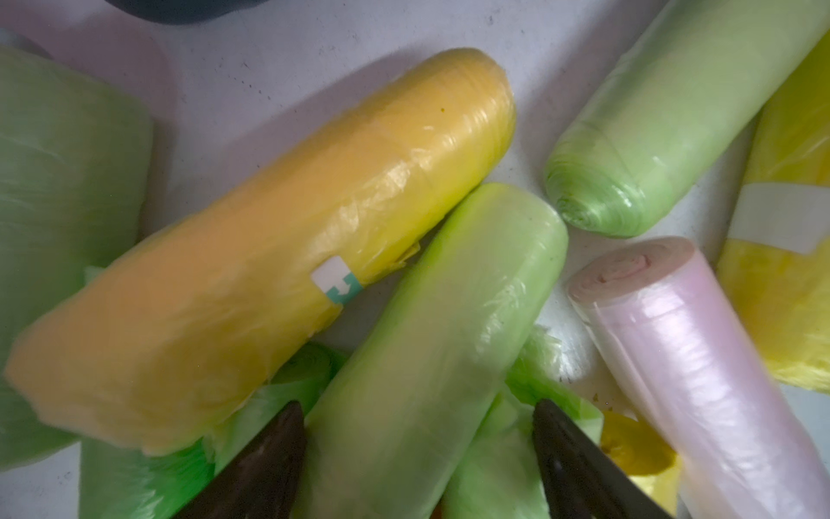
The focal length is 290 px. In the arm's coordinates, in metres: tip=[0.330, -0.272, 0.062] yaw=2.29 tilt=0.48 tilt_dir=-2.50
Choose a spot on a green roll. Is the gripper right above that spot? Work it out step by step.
Green roll: at (439, 324)
Where the gripper would land: (417, 419)
Gap right in the image ≈ 0.008 m
Gap up in the image ≈ 0.029 m
Image right, in the arm's axes = (cos(yaw), sin(yaw)) = (cos(2.29), sin(2.29)) = (-0.659, 0.752)
Image up, in the arm's axes = (-sin(yaw), cos(yaw)) = (-0.752, -0.659)
Move = gap right × image right + gap up × image up = 0.008 × (-0.659, 0.752) + 0.029 × (-0.752, -0.659) = (-0.027, -0.013) m
New position = tip + move = (0.330, -0.272) + (-0.027, -0.013) = (0.303, -0.285) m
Length of the move = √((-0.027)² + (-0.013)²) = 0.030 m
Lined up (within 0.02 m)? 0.030 ≥ 0.02, so no
